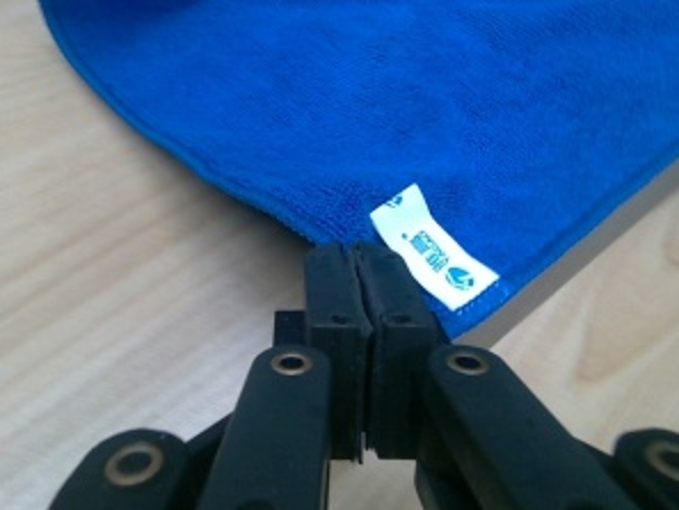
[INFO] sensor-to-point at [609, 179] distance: 6.9 inches.
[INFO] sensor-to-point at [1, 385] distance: 5.0 inches.
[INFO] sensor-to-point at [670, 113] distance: 7.6 inches.
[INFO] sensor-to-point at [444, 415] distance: 2.7 inches.
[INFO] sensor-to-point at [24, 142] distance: 6.8 inches.
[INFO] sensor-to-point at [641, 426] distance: 5.5 inches.
